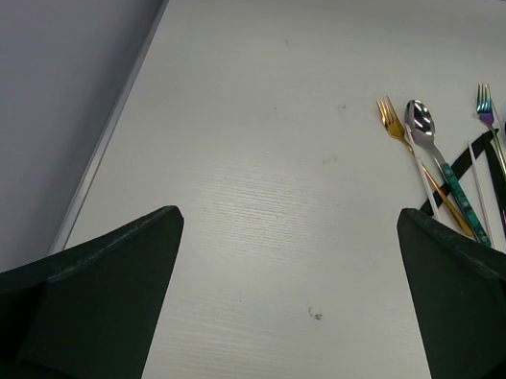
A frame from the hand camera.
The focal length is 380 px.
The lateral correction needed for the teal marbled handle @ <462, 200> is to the right.
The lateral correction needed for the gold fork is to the right.
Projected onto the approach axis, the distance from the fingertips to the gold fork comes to 28 cm.
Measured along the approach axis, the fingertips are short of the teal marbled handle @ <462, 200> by 18 cm.
